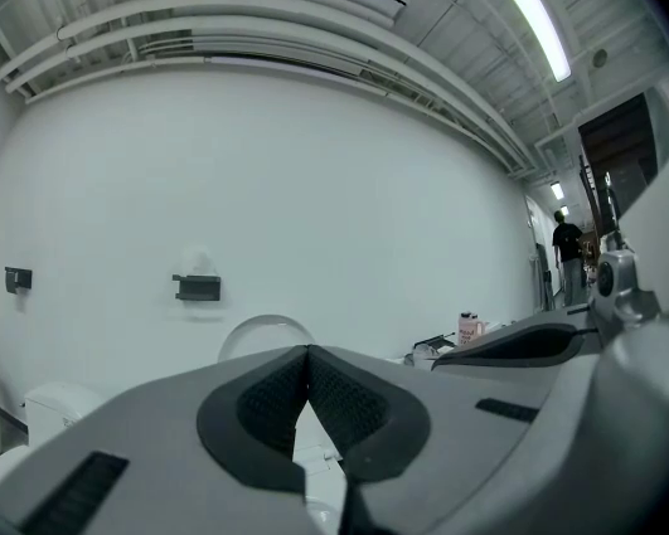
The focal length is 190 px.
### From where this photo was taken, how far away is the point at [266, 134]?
I'd estimate 0.825 meters.

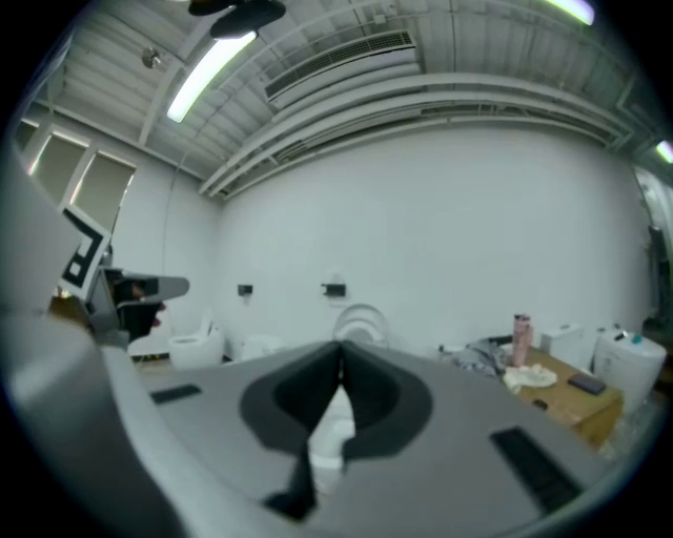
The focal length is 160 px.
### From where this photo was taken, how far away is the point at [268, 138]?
I'd estimate 1.284 meters.

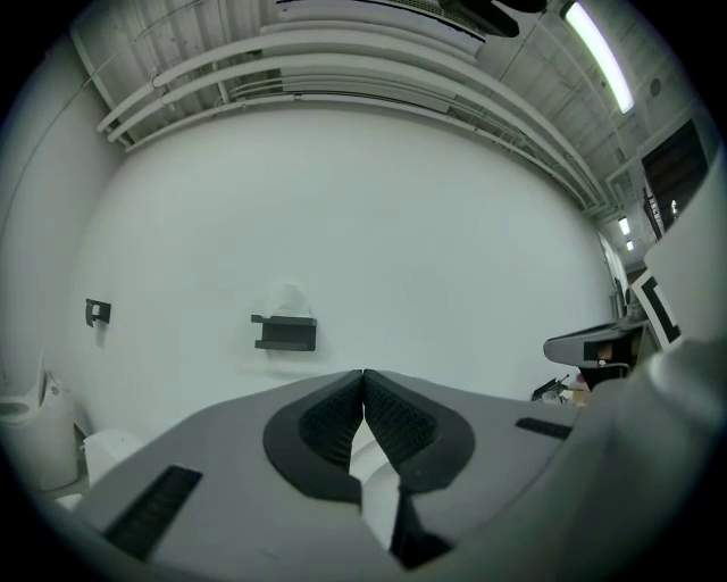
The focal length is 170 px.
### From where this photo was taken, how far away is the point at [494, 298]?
I'd estimate 0.629 meters.

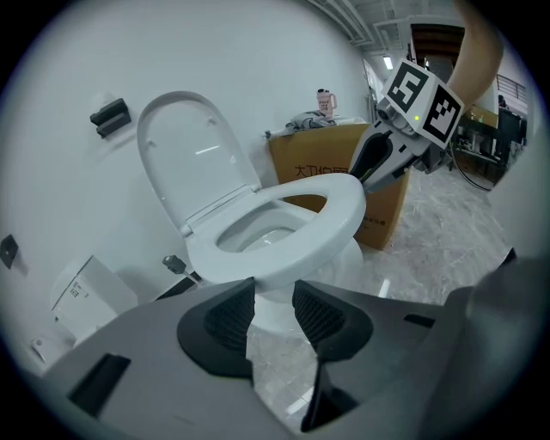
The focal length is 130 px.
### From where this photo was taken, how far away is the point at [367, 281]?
I'd estimate 0.529 meters.

